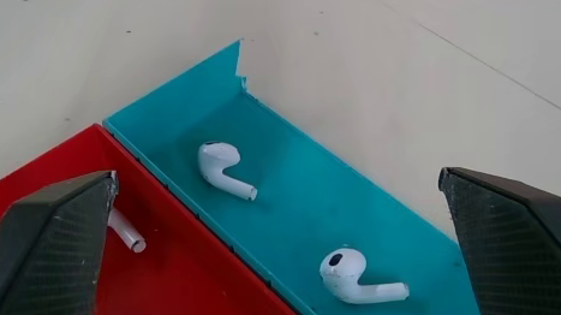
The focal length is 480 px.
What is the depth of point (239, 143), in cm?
22.4
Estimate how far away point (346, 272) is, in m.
0.162
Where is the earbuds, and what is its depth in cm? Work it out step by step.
Location: (348, 274)
Opposite edges: (324, 258), (388, 302)
Apparent span = √((388 - 324)² + (302 - 258)²) = 78 px
Real span ≈ 2.7 cm
Distance from the camera = focal length × real span / apparent span = 480 × 2.7 / 78 = 16.6 cm
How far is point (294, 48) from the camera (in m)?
0.286
